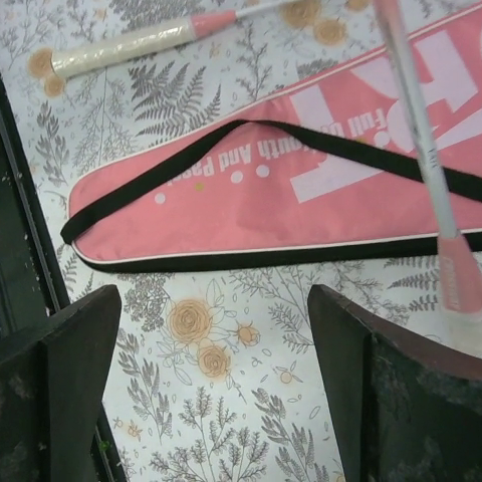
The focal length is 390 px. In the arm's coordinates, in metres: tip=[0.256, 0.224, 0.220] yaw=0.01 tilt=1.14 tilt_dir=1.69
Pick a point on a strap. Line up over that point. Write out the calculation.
Strap: pixel (465, 185)
Going straight down, the gripper lands at: (268, 325)
Gap right in the picture ~ 0.164 m
Gap up in the picture ~ 0.103 m
Picture right, in the arm's axes = (cos(yaw), sin(yaw)) = (cos(0.01), sin(0.01)) = (1.000, 0.010)
Picture up, in the arm's axes = (-sin(yaw), cos(yaw)) = (-0.010, 1.000)
Move = gap right * picture right + gap up * picture up = 0.164 * (1.000, 0.010) + 0.103 * (-0.010, 1.000) = (0.163, 0.105) m
Goal = tip + move = (0.256, 0.224) + (0.163, 0.105) = (0.419, 0.329) m
Length of the move = sqrt(0.163**2 + 0.105**2) = 0.194 m
Lined up before moving (within 0.02 m)? 0.194 >= 0.02, so no
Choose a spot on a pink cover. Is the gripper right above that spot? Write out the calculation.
Pink cover: pixel (268, 193)
Going straight down, the gripper lands at: (268, 325)
Gap right in the picture ~ 0.007 m
Gap up in the picture ~ 0.114 m
Picture right, in the arm's axes = (cos(yaw), sin(yaw)) = (cos(0.01), sin(0.01)) = (1.000, 0.010)
Picture up, in the arm's axes = (-sin(yaw), cos(yaw)) = (-0.010, 1.000)
Move = gap right * picture right + gap up * picture up = 0.007 * (1.000, 0.010) + 0.114 * (-0.010, 1.000) = (0.006, 0.114) m
Goal = tip + move = (0.256, 0.224) + (0.006, 0.114) = (0.262, 0.338) m
Length of the move = sqrt(0.006**2 + 0.114**2) = 0.114 m
Lined up (within 0.02 m)? 0.114 >= 0.02, so no
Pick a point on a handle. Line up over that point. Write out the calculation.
Handle: pixel (89, 57)
Going straight down, the gripper lands at: (268, 325)
Gap right in the picture ~ -0.178 m
Gap up in the picture ~ 0.287 m
Picture right, in the arm's axes = (cos(yaw), sin(yaw)) = (cos(0.01), sin(0.01)) = (1.000, 0.010)
Picture up, in the arm's axes = (-sin(yaw), cos(yaw)) = (-0.010, 1.000)
Move = gap right * picture right + gap up * picture up = -0.178 * (1.000, 0.010) + 0.287 * (-0.010, 1.000) = (-0.181, 0.285) m
Goal = tip + move = (0.256, 0.224) + (-0.181, 0.285) = (0.075, 0.509) m
Length of the move = sqrt((-0.181)**2 + 0.285**2) = 0.338 m
Lined up before moving (within 0.02 m)? 0.338 >= 0.02, so no
